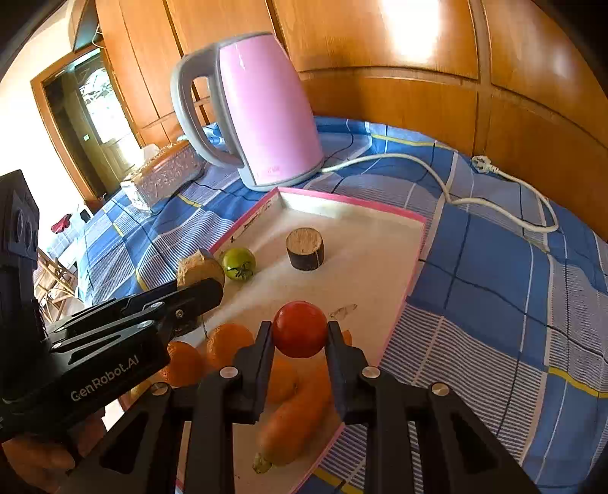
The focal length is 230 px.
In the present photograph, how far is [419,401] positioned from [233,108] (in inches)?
12.98

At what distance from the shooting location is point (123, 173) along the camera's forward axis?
2.904 m

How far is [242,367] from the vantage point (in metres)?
0.080

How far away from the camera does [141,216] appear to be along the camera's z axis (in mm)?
425

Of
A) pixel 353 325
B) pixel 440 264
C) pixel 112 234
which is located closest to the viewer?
pixel 353 325

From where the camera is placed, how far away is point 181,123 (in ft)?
0.734

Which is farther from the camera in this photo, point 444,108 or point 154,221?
point 154,221

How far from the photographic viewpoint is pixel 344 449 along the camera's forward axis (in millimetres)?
118

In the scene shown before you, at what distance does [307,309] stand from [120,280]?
341mm

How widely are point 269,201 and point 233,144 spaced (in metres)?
0.103

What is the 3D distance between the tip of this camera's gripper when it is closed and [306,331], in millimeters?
27

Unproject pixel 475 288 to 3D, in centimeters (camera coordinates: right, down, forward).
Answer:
(16.5, 2.2, 17.3)

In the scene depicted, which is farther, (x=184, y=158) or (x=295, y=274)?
(x=184, y=158)

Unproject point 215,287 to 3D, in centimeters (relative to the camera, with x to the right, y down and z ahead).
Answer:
(-5.2, 1.4, 13.8)

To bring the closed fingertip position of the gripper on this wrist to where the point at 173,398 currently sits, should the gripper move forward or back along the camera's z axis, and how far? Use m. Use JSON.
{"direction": "back", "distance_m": 0.066}

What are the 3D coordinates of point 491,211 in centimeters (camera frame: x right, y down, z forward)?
(23.7, -6.6, 21.1)

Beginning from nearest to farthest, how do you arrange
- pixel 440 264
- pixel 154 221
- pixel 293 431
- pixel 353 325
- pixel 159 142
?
1. pixel 293 431
2. pixel 353 325
3. pixel 440 264
4. pixel 154 221
5. pixel 159 142

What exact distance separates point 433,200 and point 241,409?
26.5cm

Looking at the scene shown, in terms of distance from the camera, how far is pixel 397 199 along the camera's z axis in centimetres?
24.8

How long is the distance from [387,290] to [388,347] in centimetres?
5.0

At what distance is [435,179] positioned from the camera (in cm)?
28.9

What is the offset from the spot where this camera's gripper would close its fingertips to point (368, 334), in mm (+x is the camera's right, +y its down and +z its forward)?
(52, 17, 39)

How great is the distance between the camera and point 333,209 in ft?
0.846

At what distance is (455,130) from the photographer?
0.283 m

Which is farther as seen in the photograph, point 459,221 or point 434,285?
point 459,221

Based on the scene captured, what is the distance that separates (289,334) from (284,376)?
5.1 cm

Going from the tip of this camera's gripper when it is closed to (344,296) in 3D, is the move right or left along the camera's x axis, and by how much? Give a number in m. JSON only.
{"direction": "right", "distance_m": 0.038}
